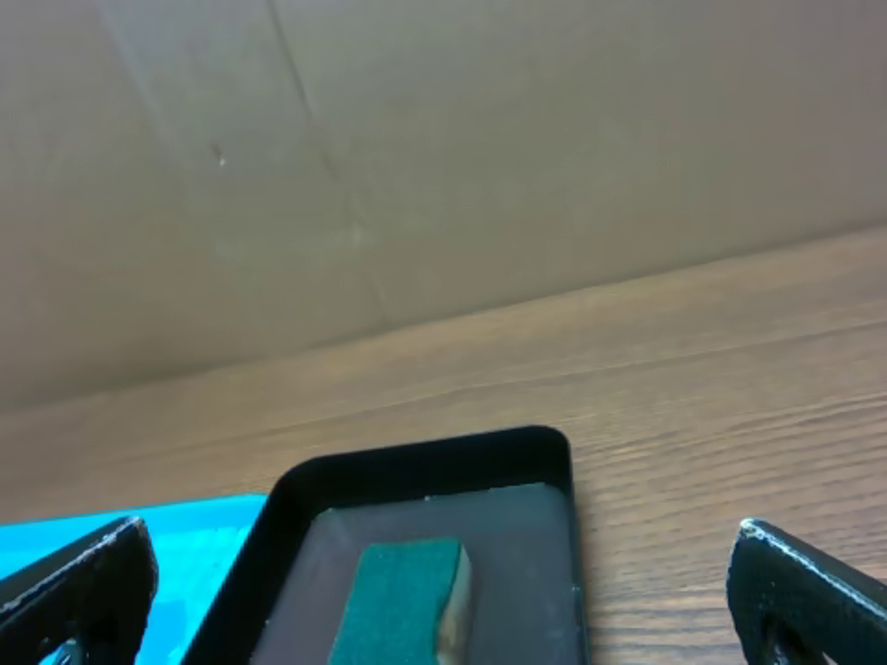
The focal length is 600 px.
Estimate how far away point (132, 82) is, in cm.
55.7
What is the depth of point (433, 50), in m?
0.525
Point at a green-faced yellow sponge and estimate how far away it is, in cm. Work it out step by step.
Pixel: (403, 621)
Endpoints: (348, 602), (470, 602)
Size in pixels = 470 − 348 = 122 px
Actual size ≈ 5.9 cm
Depth = focal length × actual size ÷ size in pixels = 600 × 5.9 ÷ 122 = 29.0 cm
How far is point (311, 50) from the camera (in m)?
0.532
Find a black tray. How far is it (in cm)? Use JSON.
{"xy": [379, 479], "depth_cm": 39.1}
